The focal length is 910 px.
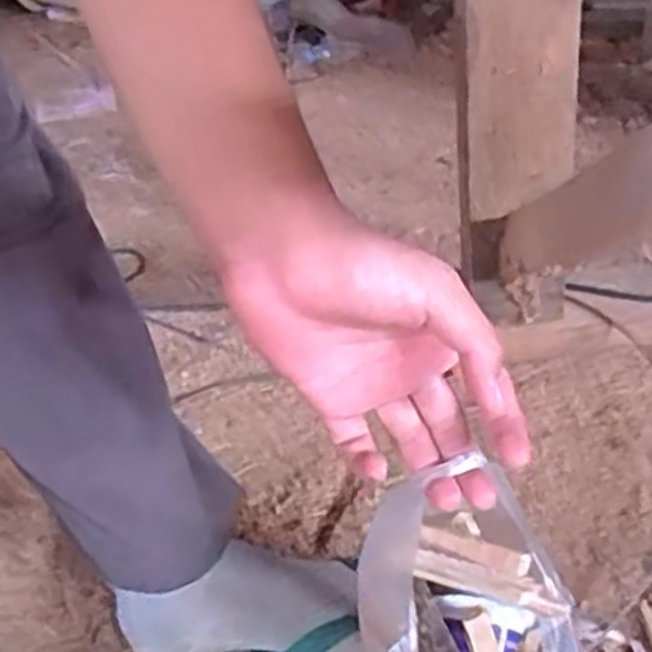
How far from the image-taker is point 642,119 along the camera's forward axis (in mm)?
1792

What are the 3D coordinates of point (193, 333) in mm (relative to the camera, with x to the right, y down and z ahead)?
(-164, 8, 1186)

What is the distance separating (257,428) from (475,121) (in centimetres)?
40.6

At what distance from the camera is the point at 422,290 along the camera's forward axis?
381 millimetres

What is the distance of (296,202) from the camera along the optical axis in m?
0.387

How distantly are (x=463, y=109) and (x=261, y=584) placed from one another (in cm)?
49.2

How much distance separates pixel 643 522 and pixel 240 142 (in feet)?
2.087

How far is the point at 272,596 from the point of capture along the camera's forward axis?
0.716 m

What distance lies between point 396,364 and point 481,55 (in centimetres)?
50.9

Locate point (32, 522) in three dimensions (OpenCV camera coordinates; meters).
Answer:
(-0.279, 0.189, 0.929)

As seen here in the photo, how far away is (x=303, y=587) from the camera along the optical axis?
726 millimetres

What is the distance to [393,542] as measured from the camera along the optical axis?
20.00 inches

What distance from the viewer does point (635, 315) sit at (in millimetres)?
1060

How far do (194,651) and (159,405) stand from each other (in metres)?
0.202

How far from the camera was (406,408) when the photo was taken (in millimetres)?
460

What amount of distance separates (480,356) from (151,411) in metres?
0.342

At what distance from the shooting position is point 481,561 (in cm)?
50.4

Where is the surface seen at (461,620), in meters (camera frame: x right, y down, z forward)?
(0.075, 0.161, 0.498)
